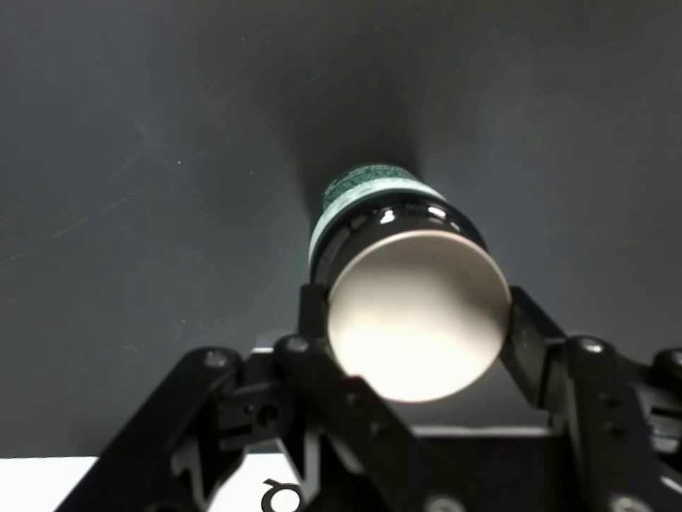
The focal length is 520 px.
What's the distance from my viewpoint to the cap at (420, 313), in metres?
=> 0.158 metres.
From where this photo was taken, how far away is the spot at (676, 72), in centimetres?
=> Depth: 26.7 centimetres.
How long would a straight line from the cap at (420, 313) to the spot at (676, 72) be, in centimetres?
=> That's roughly 21.0 centimetres.
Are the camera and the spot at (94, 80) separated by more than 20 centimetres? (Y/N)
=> Y
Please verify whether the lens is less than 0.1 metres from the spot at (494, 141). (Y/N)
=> N
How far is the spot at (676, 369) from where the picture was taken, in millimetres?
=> Around 116 millimetres.
